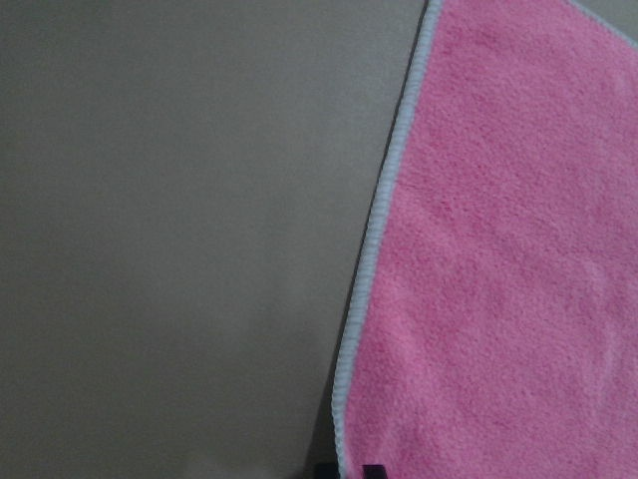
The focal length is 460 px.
Question: Which of the spot at (142, 38) and the spot at (567, 245) is the camera farther from?
Answer: the spot at (567, 245)

Question: Not the pixel distance, the real one: how far is the spot at (142, 38) from the spot at (561, 170)? Roughly is fine.
Answer: 18 cm

Question: Which one is closer to the lens, the spot at (561, 170) or the spot at (38, 175), in this image?
Answer: the spot at (38, 175)

